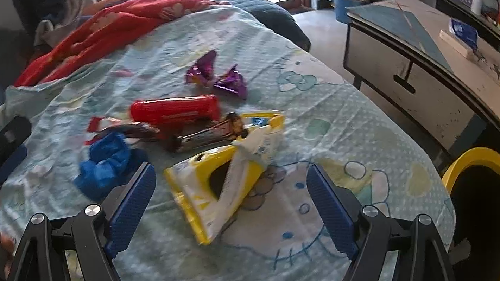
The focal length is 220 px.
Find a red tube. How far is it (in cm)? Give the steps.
Location: (156, 112)
Edges: (174, 98), (176, 123)
Size in pixels = sqrt((176 - 174)^2 + (123 - 98)^2) = 25 px
Physical size ≈ 2.5 cm
Distance from the camera = focal length * physical size / size in pixels = 220 * 2.5 / 25 = 22.0 cm
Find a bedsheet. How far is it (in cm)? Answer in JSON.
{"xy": [273, 271], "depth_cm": 11.1}
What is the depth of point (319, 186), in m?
0.095
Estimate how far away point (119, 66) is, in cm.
32.4
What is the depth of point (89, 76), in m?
0.350
